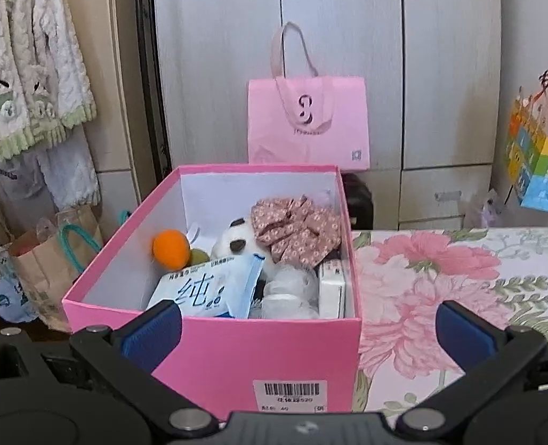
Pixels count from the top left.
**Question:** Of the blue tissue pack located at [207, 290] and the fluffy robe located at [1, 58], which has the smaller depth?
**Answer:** It's the blue tissue pack.

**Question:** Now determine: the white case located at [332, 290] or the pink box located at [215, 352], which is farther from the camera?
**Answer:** The white case lies farther out.

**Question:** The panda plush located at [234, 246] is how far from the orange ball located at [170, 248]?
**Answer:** roughly 0.067 metres

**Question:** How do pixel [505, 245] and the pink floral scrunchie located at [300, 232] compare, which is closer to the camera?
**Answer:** the pink floral scrunchie located at [300, 232]

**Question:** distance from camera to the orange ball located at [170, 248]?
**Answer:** Roughly 0.401 metres from the viewpoint.

